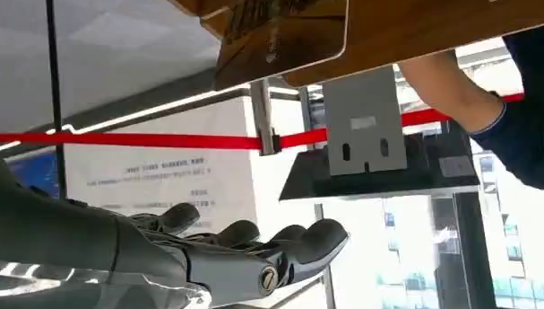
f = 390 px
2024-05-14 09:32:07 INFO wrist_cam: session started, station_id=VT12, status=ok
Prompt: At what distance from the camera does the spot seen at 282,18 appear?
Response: The spot seen at 282,18 sits about 0.5 ft away.

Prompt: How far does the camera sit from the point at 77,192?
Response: Looks like 16.2 ft.

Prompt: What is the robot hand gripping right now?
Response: Nothing that can be seen

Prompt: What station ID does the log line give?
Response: VT12

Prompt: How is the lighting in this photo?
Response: Strong daylight from the windows leaves the background overexposed, while the nearer objects look darker.

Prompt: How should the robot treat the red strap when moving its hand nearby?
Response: It should move slowly and keep its fingers clear of the strap so they don't snag or pull on it.

